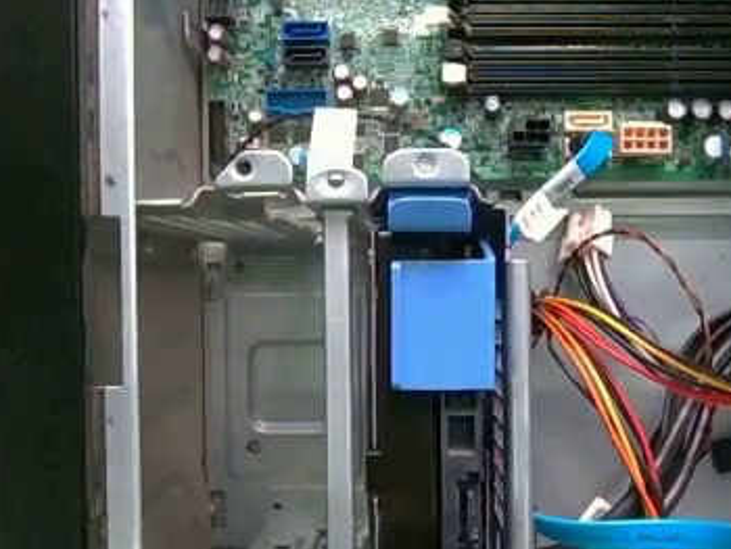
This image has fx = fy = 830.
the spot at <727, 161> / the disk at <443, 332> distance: 182 millimeters.
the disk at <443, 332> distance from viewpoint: 164 millimeters.
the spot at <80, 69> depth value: 154 millimeters.
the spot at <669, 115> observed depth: 292 millimeters.
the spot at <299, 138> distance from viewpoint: 304 millimeters.
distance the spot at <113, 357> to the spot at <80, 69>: 54 millimeters.
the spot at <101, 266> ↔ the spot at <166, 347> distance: 113 millimeters.
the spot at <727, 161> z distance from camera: 293 millimeters.
